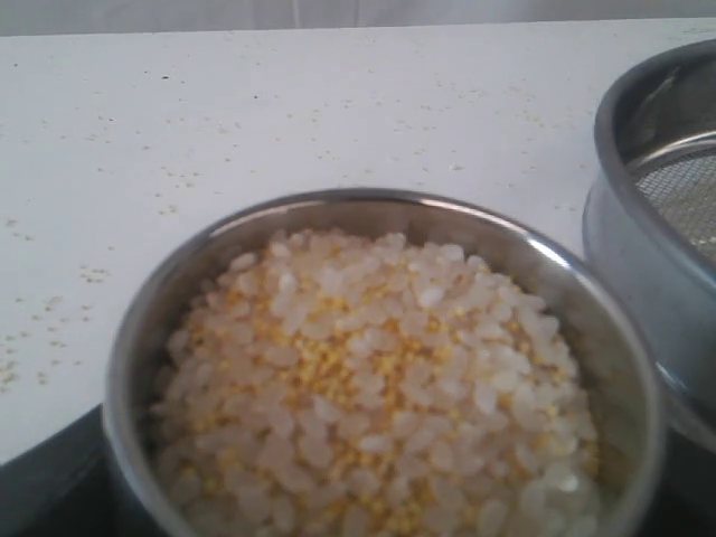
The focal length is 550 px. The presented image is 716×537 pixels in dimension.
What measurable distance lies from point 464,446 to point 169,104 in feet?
0.852

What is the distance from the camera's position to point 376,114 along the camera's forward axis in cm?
28.2

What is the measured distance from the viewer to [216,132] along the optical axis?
0.264 metres

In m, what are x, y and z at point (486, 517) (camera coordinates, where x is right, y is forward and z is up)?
(0.015, 0.062, -0.031)

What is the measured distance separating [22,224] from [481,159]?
0.615ft

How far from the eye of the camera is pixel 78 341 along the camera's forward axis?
162 millimetres

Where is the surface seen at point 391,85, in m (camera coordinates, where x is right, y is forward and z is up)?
(0.020, 0.310, 0.089)

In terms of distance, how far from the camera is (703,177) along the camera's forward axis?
0.231 meters

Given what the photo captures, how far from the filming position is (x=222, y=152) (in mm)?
249

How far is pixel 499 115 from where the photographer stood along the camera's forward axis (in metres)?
0.283

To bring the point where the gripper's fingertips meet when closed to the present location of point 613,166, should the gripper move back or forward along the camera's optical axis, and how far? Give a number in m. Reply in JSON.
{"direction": "forward", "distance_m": 0.027}

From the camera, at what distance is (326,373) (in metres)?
0.083

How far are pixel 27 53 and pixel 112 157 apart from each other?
150 millimetres

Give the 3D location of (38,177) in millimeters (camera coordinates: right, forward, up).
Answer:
(-132, 231, 28)

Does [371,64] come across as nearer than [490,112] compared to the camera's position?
No

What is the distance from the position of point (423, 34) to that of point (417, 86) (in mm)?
87

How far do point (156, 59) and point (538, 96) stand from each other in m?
0.224

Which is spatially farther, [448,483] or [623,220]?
[623,220]

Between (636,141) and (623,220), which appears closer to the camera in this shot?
(623,220)

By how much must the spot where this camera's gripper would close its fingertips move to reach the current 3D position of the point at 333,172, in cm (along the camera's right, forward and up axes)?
(-1.1, 11.8, 6.3)

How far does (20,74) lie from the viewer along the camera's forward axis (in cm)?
31.3

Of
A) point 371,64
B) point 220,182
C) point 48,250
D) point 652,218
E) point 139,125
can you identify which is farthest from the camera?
point 371,64

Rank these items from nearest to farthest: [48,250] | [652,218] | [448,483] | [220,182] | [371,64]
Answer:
[448,483] < [652,218] < [48,250] < [220,182] < [371,64]

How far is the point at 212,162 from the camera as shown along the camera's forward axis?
24.3 centimetres

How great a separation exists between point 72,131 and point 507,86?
0.745ft

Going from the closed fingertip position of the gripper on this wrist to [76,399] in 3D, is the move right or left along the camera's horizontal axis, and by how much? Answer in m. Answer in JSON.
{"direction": "left", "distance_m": 0.075}

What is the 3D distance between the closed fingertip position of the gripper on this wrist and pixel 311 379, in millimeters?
40
